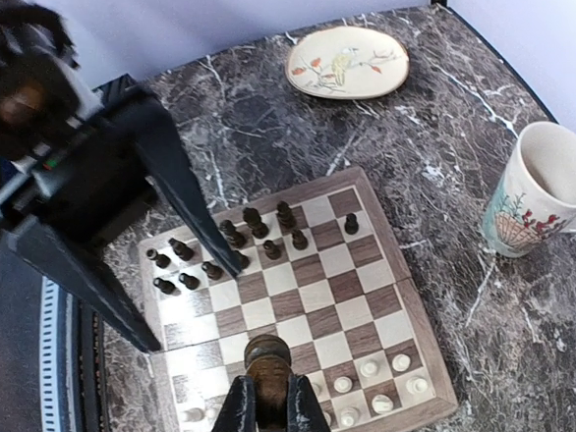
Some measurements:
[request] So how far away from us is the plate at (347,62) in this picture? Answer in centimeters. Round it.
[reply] 51
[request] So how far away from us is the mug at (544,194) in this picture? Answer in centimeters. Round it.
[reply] 22
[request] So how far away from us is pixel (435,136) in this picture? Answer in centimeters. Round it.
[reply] 42
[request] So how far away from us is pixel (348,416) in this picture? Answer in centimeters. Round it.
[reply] 27
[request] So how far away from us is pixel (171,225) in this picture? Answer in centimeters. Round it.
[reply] 43
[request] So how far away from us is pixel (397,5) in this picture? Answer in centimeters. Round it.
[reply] 64
